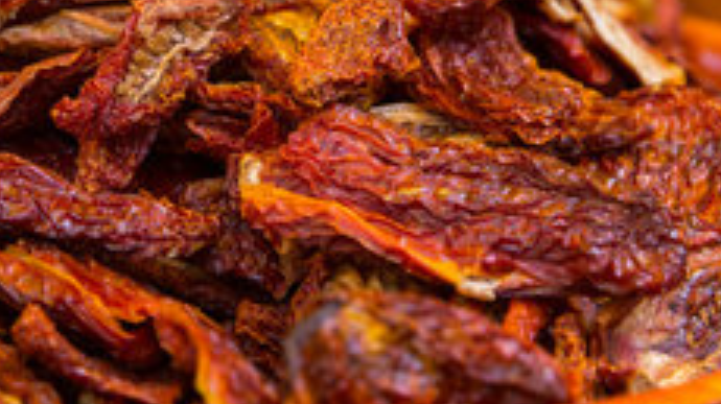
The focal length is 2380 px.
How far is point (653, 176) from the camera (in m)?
0.327
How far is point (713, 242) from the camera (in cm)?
32.5
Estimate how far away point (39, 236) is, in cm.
31.8
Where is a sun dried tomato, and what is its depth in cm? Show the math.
Location: (459, 211)
Endpoints: (239, 164), (681, 258)
Size in the image = sqrt((681 - 239)**2 + (258 - 164)**2) = 452 px
Actual size ~ 6.0 cm
Distance from the camera = focal length * actual size / size in the image = 2380 * 6.0 / 452 = 31.6 cm
